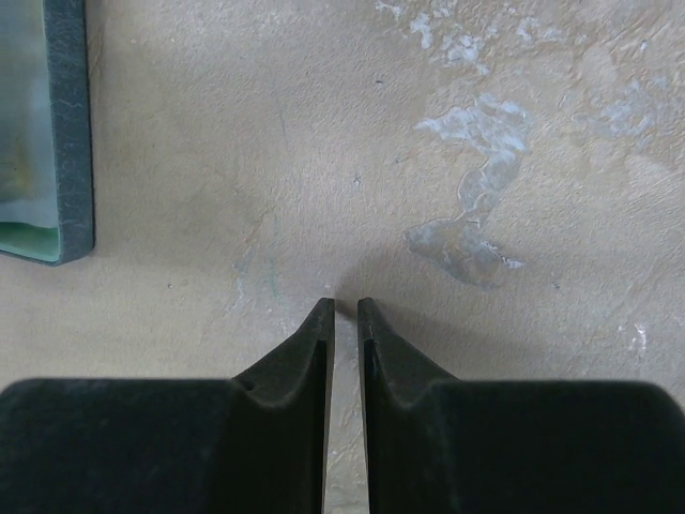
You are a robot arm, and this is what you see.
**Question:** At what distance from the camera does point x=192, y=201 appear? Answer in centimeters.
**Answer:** 16 centimeters

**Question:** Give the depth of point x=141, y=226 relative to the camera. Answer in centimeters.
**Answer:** 17 centimeters

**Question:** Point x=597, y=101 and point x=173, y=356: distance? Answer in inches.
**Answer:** 7 inches

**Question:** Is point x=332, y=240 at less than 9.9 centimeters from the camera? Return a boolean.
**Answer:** false

